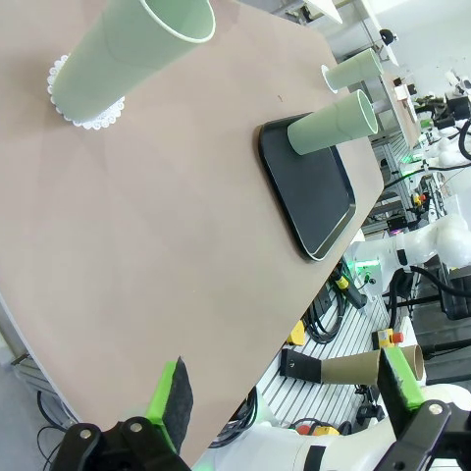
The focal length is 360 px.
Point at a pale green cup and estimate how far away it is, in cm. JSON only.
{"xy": [347, 120], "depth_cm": 58.2}
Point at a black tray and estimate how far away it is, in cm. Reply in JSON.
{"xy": [312, 185], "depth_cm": 70.8}
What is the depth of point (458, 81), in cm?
90.2
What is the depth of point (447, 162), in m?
2.61
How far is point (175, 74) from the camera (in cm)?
43.6
